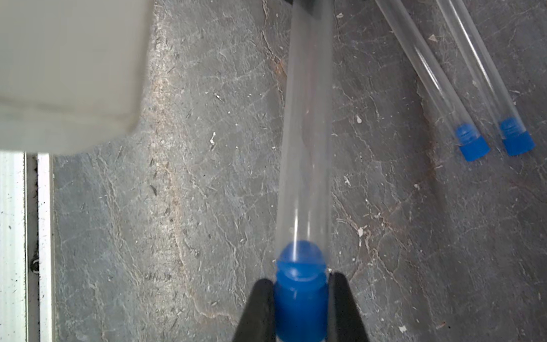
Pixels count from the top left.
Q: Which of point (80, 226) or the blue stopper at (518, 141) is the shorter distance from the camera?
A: The blue stopper at (518, 141).
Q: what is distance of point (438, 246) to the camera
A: 231 mm.
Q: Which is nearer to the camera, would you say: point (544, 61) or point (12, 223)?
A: Point (544, 61).
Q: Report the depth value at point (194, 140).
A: 241 mm.
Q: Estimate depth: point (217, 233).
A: 243 mm.
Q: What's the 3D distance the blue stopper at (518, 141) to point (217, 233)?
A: 210 mm.
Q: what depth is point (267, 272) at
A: 242 mm.
